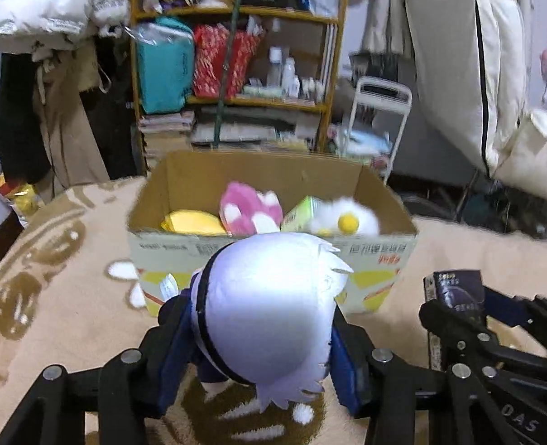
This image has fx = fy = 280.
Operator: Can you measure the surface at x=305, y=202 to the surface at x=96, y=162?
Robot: approx. 35.4 inches
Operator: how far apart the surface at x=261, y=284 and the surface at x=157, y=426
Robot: approx. 7.1 inches
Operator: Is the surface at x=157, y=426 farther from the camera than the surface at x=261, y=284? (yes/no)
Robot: yes
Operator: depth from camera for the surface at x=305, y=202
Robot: approx. 11.1 inches
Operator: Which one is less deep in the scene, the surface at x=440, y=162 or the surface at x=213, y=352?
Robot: the surface at x=213, y=352
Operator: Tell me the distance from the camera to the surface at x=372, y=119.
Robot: approx. 40.4 inches
